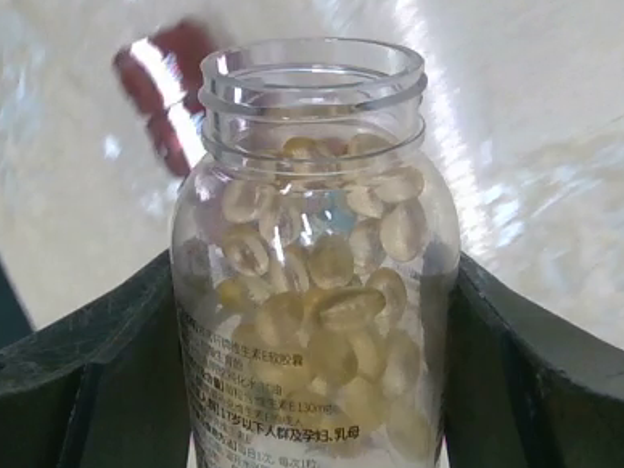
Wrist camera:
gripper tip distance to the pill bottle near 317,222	56 mm.
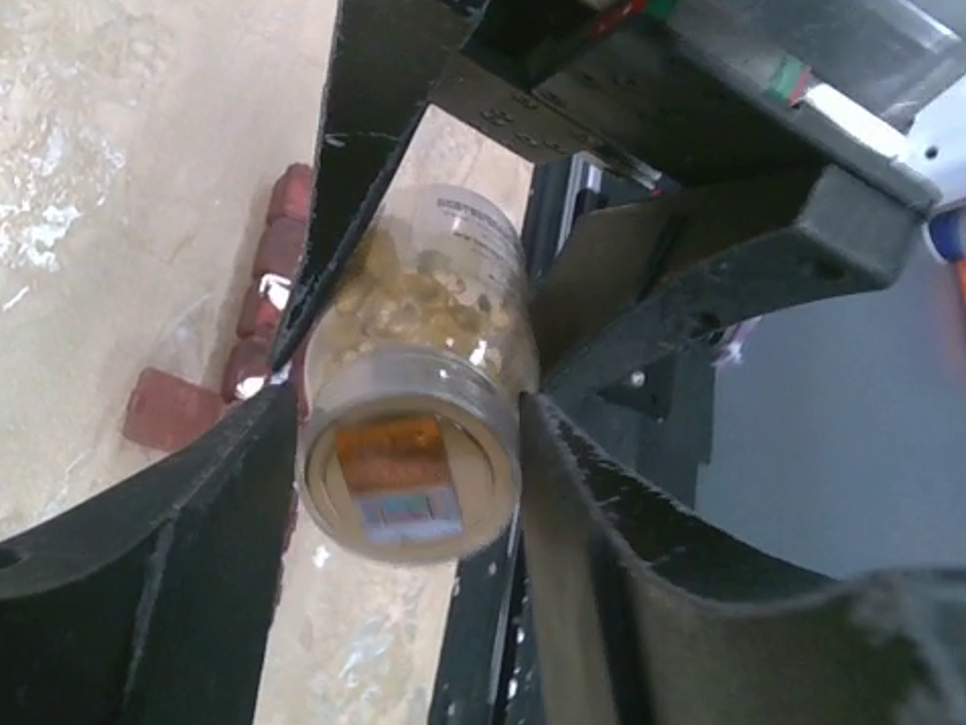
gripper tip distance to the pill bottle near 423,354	11 mm.
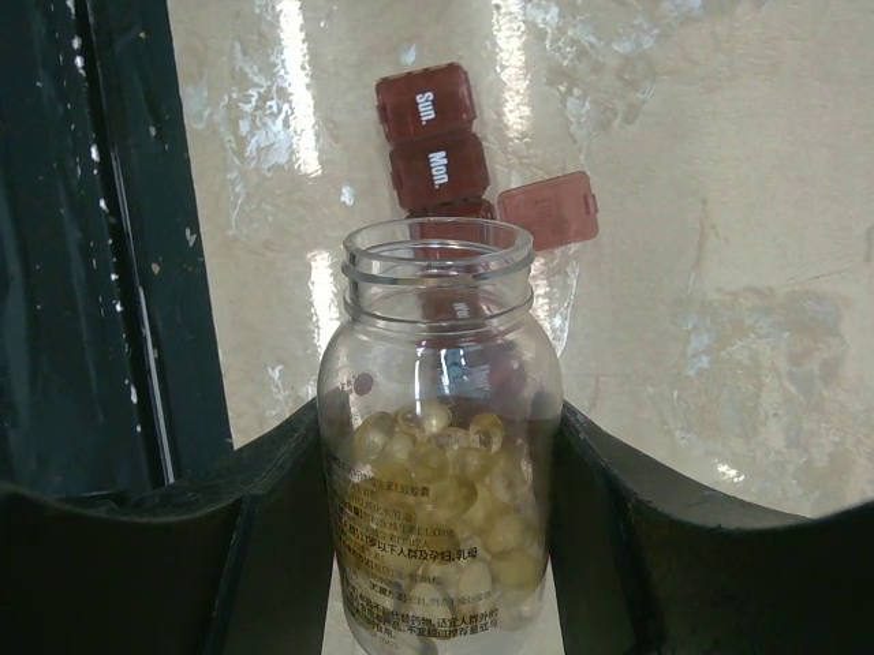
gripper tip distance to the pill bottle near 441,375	54 mm.
